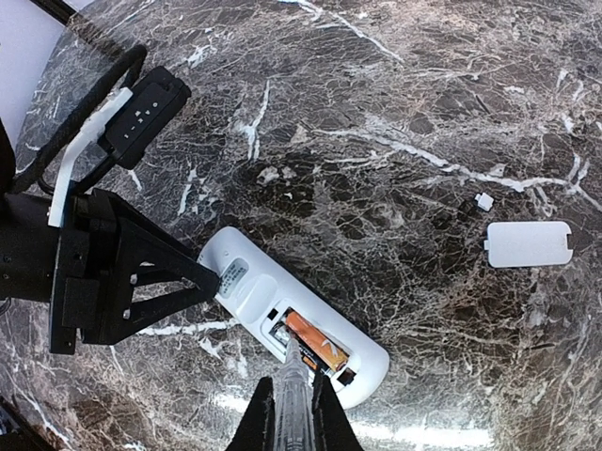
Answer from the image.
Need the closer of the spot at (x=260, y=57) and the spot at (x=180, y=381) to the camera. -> the spot at (x=180, y=381)
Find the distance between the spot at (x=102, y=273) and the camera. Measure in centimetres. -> 13.1 cm
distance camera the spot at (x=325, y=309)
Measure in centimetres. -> 18.1 cm
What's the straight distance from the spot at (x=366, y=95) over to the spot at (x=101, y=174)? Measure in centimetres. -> 17.9 cm
